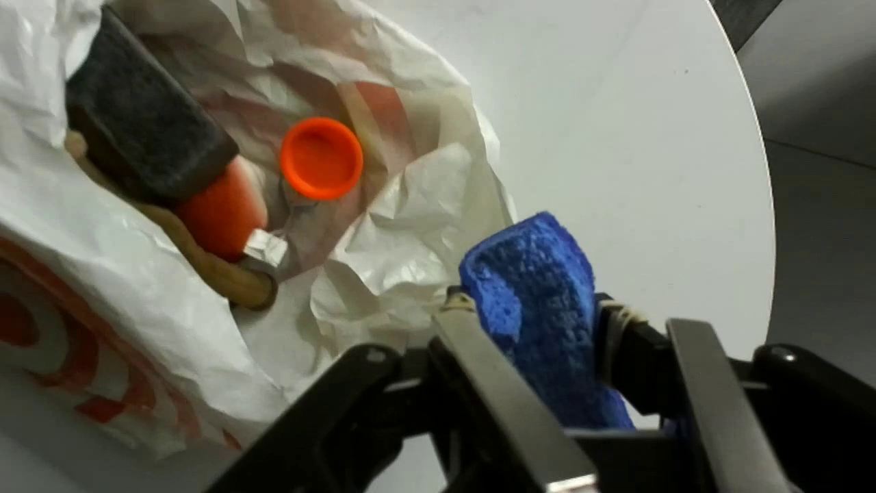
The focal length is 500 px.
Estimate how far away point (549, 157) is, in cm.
37.7
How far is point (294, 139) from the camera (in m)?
0.31
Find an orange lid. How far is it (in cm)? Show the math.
Location: (320, 151)
Endpoints: (291, 128), (351, 188)
Apparent size = √((351 - 291)² + (188 - 128)²) = 85 px
True size ≈ 5.1 cm
Distance = focal length × true size / apparent size = 500 × 5.1 / 85 = 30.0 cm
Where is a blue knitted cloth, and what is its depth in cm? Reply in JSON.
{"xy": [524, 271], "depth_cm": 15.4}
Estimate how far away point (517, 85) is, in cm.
35.9
